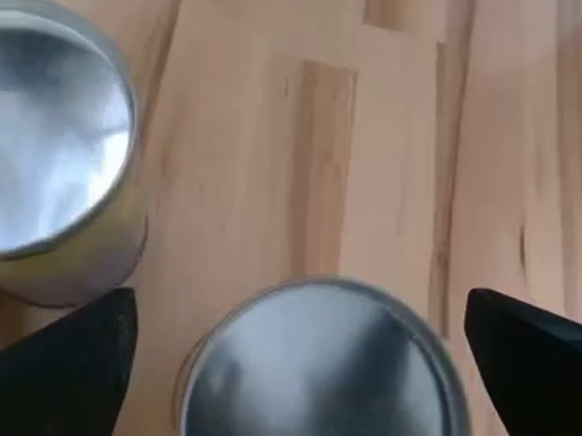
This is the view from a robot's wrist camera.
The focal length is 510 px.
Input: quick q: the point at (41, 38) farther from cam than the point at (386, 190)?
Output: No.
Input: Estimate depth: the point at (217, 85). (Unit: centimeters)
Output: 24.0
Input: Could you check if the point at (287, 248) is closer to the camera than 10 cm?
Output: No.
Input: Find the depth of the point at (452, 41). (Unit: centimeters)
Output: 28.0
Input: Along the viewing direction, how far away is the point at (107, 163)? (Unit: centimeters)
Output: 12.2
